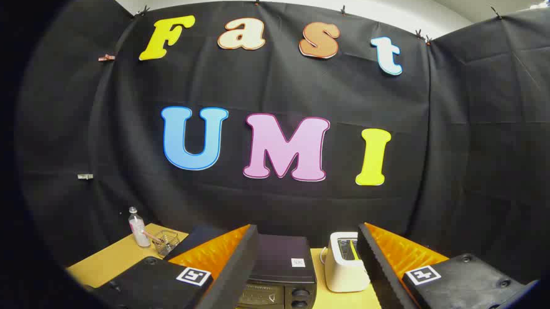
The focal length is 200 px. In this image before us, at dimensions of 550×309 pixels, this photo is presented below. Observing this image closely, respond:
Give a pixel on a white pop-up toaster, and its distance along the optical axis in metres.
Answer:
(344, 264), 0.414 metres

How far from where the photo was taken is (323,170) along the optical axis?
2.805 ft

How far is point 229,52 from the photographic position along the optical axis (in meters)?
0.843

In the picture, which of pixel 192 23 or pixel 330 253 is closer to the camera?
pixel 330 253

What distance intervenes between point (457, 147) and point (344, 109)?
2.069ft

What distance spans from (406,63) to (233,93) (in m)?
0.931

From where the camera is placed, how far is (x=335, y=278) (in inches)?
16.39

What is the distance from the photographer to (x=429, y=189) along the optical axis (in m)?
0.819

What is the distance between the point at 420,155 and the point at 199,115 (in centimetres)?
109.9

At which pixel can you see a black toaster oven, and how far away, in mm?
(280, 275), 347 mm

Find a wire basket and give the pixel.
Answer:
[166,239]

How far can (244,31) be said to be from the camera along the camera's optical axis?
0.834m

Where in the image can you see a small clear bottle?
(138, 228)

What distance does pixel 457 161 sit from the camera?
697mm

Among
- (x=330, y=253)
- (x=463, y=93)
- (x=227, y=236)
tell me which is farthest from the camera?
(x=463, y=93)

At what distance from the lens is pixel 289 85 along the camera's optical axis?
0.844 m

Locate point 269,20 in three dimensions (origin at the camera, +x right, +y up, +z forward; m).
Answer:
(-0.063, 0.784, 0.836)

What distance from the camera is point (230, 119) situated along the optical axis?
33.82 inches

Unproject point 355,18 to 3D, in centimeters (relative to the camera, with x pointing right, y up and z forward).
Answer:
(42.0, 88.8, 83.5)

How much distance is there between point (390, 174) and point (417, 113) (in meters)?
0.402
